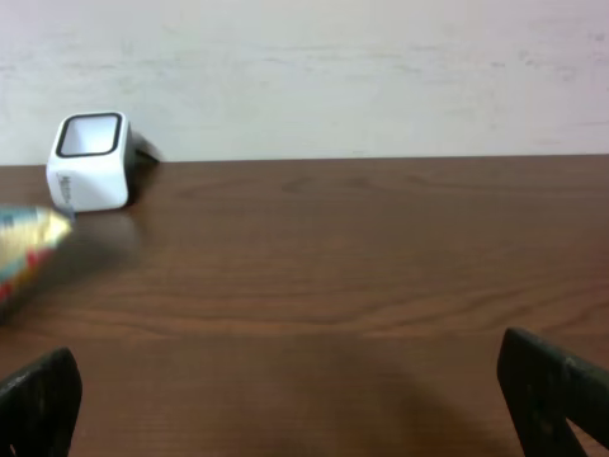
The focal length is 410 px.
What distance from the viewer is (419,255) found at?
41.0 cm

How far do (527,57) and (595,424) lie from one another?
608mm

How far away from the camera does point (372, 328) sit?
1.072 feet

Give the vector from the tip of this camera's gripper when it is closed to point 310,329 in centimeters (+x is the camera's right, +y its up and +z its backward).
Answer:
(1.0, -4.5, -22.9)

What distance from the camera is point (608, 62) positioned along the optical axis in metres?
0.57

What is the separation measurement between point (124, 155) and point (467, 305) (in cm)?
39.7

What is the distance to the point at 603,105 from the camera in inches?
23.59

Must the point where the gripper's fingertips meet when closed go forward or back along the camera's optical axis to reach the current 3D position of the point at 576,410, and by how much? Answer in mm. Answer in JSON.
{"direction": "back", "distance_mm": 23}

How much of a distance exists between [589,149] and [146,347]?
664mm

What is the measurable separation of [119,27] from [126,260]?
317 millimetres

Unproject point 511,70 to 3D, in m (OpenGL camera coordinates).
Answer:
(0.277, 0.212, -0.566)

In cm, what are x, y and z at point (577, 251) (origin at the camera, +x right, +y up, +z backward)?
(26.7, -2.3, -41.8)

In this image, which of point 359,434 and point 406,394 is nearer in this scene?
point 359,434

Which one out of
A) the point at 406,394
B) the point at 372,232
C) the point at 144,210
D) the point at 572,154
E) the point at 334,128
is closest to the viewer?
the point at 406,394

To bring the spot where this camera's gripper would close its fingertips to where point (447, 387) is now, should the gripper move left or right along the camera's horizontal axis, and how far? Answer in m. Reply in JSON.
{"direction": "right", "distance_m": 0.102}

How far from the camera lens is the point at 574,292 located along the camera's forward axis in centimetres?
36.6

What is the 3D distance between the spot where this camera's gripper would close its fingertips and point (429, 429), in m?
0.20

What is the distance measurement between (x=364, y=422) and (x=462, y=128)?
1.560 ft

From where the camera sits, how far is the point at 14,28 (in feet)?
1.65

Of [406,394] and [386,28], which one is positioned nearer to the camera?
[406,394]

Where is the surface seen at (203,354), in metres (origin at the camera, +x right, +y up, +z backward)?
(-0.075, -0.093, -0.301)

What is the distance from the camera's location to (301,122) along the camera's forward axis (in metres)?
0.59

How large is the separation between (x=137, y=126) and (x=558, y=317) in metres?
0.55

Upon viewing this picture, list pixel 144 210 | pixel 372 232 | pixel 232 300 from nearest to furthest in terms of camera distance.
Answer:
pixel 232 300
pixel 372 232
pixel 144 210

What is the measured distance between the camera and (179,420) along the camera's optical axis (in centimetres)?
25.5

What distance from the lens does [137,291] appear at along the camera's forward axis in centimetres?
35.9

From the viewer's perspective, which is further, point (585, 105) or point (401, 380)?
point (585, 105)
